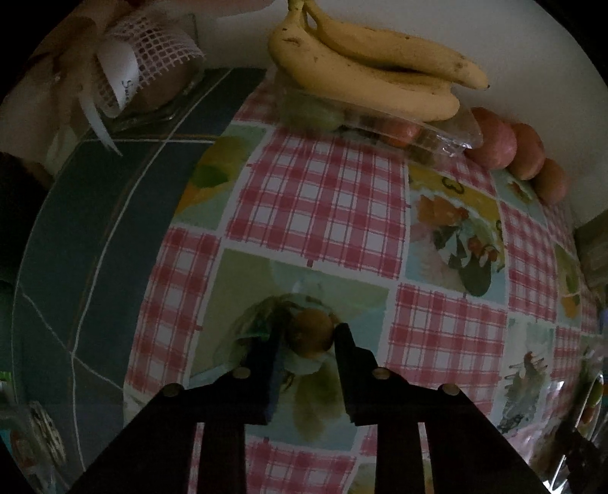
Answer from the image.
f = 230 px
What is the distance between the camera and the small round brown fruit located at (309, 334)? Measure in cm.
Approx. 11.8 cm
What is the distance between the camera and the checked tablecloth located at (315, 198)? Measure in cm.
Approx. 16.4 cm
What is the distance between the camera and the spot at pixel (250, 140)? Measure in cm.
Approx. 17.9 cm
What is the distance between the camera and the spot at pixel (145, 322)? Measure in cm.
Approx. 13.1 cm
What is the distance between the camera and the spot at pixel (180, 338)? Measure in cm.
Approx. 13.1 cm
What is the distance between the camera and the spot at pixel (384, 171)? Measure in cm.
Approx. 17.8 cm
